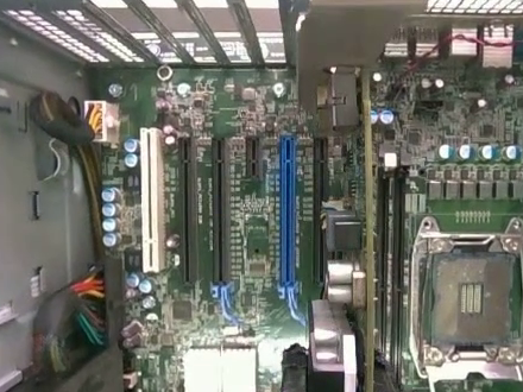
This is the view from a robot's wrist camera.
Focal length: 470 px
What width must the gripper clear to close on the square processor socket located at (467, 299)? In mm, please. 55 mm
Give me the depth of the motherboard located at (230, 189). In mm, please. 289 mm
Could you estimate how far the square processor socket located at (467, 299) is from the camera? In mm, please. 294 mm
